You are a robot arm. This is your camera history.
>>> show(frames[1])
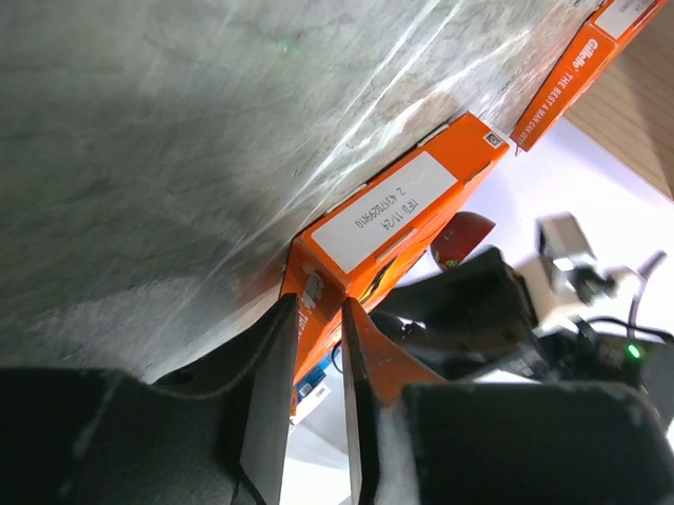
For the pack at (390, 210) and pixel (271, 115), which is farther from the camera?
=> The pack at (390, 210)
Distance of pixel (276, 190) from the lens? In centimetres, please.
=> 9.4 centimeters
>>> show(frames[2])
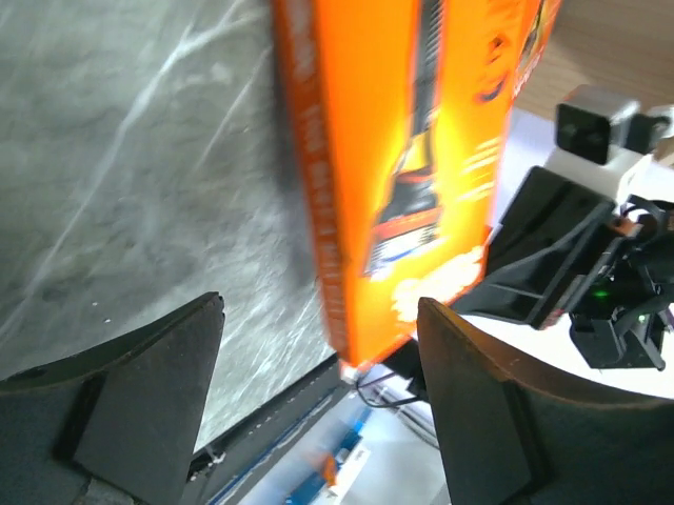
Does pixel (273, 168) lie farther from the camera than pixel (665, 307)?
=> No
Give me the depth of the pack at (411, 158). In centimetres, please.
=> 15.6 centimeters
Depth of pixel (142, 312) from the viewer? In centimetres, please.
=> 14.8 centimeters
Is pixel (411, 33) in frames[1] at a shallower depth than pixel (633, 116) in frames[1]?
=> Yes
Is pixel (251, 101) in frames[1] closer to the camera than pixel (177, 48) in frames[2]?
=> Yes
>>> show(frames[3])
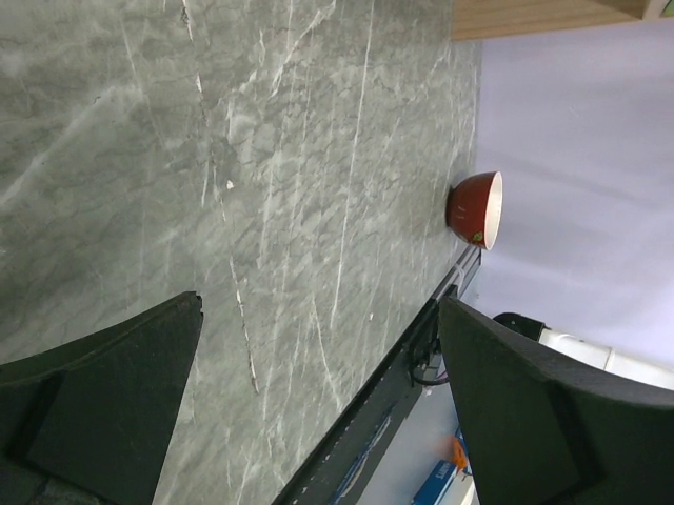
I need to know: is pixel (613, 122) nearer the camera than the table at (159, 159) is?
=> No
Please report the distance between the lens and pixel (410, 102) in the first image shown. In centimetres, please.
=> 11.8 centimeters
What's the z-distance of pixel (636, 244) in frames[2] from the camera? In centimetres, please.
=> 30.6 centimeters
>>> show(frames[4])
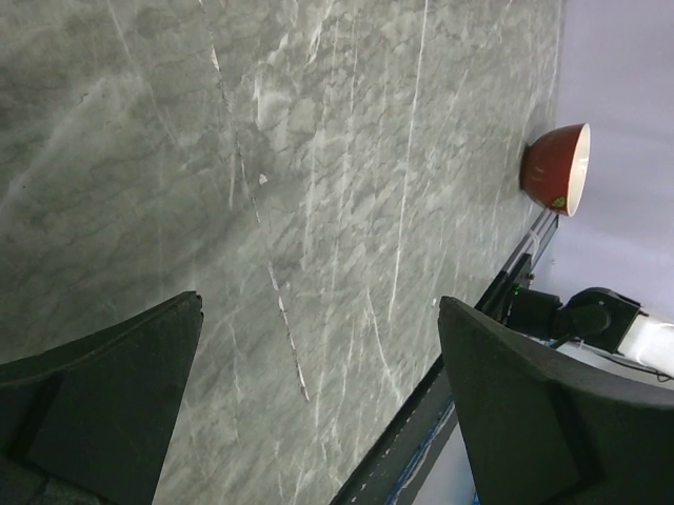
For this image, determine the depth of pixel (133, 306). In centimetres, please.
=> 16.2 centimeters
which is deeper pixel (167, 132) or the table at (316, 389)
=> The table at (316, 389)
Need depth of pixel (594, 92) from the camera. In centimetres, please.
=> 62.0 centimeters
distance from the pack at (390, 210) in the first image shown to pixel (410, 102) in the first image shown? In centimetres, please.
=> 4.0 centimeters
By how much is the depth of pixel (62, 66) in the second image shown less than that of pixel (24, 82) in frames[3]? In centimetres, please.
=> 6.0 centimeters
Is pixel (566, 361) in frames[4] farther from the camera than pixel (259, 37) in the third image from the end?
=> No
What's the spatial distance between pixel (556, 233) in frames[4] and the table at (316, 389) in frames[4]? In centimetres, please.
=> 68.2 centimeters
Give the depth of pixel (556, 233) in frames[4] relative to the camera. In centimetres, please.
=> 78.0 centimeters
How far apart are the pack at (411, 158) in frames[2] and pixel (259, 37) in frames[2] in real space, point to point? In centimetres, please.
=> 6.7 centimeters
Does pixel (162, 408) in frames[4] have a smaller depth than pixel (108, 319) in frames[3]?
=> Yes
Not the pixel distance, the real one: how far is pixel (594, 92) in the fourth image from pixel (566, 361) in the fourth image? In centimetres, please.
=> 69.0 centimeters
